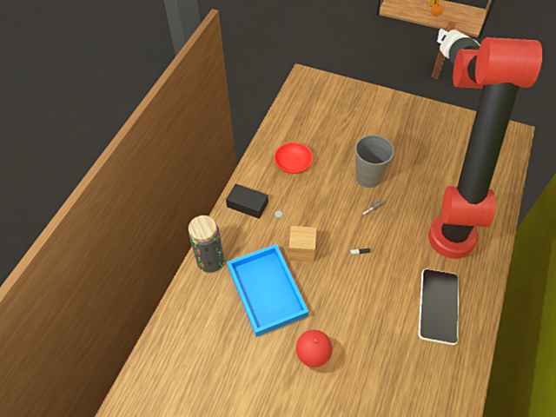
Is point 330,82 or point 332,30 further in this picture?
point 332,30

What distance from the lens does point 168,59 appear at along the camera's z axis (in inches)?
103.19

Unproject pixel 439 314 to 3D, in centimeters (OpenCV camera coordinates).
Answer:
(32.9, 21.8, 108.7)

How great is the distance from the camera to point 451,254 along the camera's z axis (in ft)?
3.774

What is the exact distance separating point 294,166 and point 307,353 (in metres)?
0.491

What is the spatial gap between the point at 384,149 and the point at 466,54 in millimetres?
271

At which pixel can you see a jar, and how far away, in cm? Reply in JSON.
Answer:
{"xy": [206, 243], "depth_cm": 105.0}

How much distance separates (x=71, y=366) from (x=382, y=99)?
1067mm

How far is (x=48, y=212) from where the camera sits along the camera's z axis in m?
2.119

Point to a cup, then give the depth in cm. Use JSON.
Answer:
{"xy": [372, 154], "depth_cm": 127.4}

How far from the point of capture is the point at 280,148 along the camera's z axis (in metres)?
1.319

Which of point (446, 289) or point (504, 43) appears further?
point (446, 289)

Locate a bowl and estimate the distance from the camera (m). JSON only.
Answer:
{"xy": [293, 157], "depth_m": 1.327}

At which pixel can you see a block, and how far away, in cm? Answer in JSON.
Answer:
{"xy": [247, 201], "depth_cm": 122.1}

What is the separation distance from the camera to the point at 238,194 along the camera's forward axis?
1.232 m

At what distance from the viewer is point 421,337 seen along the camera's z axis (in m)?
1.061

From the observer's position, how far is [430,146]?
1.350 m

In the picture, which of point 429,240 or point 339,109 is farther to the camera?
point 339,109

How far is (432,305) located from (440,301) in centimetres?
2.1

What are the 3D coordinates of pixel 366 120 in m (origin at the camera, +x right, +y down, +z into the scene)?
(0.232, -0.232, 1.402)

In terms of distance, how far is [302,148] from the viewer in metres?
1.326
